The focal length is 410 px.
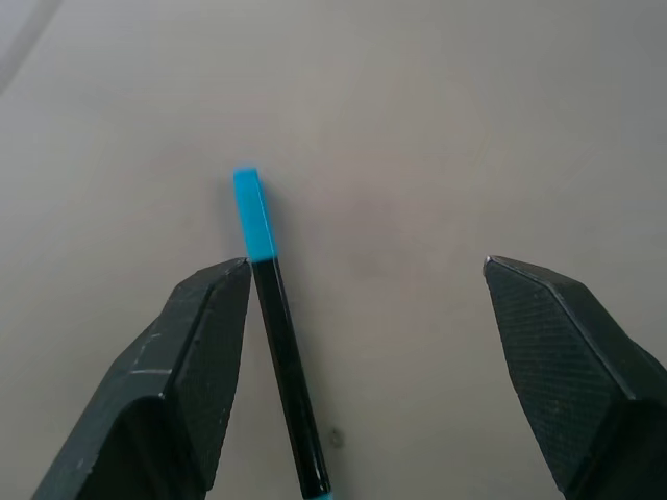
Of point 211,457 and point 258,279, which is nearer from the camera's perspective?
point 211,457

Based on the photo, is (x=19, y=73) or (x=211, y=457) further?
(x=19, y=73)

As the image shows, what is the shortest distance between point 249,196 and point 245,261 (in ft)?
0.23

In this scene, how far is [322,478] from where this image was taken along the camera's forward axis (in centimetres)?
14.7

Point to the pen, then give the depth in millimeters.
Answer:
(279,344), 155 millimeters

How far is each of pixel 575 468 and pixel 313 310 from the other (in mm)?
108

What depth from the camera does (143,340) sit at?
0.212 feet

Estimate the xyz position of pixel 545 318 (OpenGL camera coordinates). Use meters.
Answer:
(0.039, -0.012, -0.075)

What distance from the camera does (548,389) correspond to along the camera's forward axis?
73mm

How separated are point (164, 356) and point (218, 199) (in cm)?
11.3

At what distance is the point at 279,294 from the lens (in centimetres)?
15.9

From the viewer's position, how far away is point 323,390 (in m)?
0.16

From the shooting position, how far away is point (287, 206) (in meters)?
0.17

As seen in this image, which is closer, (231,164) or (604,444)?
(604,444)

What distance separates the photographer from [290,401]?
0.499ft

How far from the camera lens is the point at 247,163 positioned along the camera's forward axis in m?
0.17

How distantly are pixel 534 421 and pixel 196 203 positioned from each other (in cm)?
13.7

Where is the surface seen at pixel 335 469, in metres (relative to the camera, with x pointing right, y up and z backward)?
(0.001, -0.081, -0.152)
